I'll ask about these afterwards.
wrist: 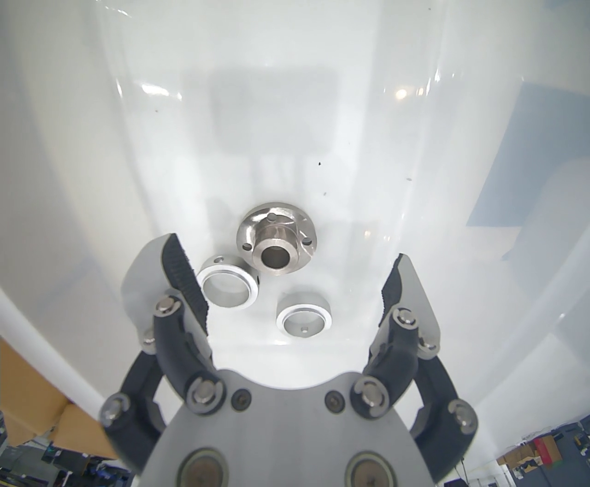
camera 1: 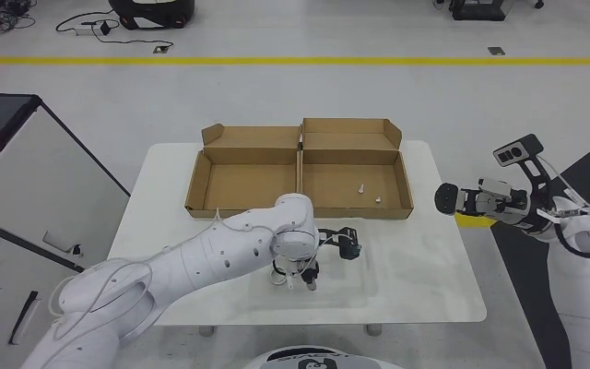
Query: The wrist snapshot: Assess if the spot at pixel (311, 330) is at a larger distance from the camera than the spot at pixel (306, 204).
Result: yes
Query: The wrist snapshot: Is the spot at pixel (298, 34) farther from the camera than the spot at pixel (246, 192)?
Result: no
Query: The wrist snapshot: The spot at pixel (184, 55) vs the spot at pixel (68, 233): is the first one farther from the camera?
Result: no
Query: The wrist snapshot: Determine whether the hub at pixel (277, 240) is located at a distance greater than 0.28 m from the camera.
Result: no
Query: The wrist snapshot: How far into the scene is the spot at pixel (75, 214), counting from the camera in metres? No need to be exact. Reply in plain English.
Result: Somewhere near 0.15 m.
